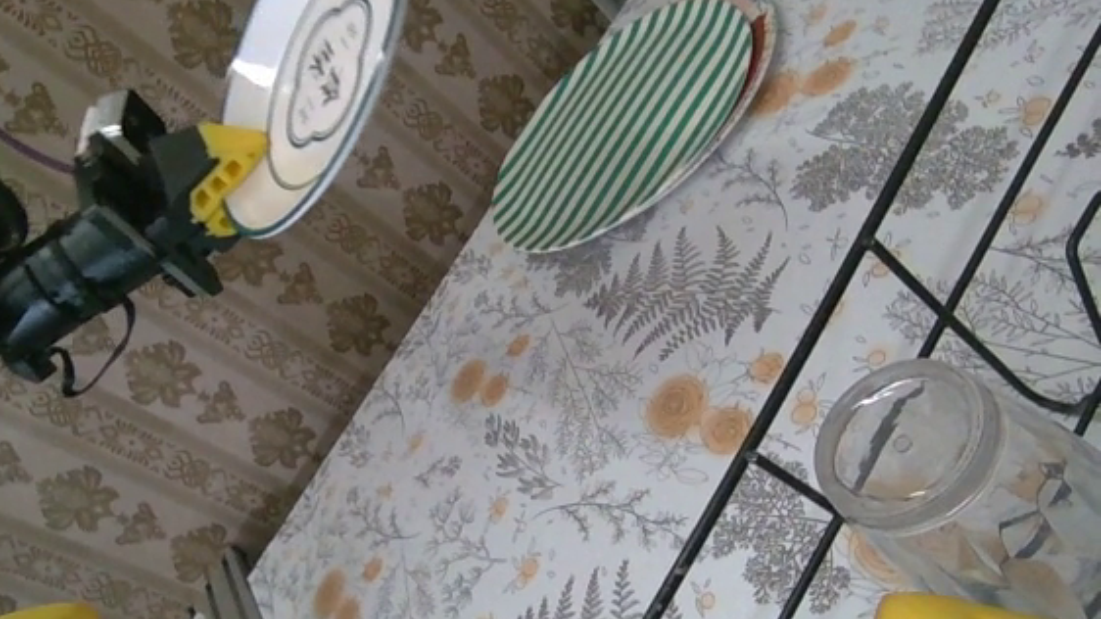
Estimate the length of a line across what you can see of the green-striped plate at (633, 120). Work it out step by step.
Physical span ≈ 25.6 cm
Edge pixels: (510, 243), (747, 6)
Span in pixels = √((747 − 510)² + (243 − 6)²) = 335 px
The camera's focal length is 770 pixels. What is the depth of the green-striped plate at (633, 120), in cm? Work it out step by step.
Distance = focal length × physical span ÷ span in pixels = 770 × 25.6 ÷ 335 = 58.8 cm
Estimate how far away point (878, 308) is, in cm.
37.5
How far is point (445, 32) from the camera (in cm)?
77.5
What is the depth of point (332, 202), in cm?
76.2
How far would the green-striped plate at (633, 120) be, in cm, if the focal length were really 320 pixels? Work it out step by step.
Distance = focal length × physical span ÷ span in pixels = 320 × 25.6 ÷ 335 = 24.5 cm
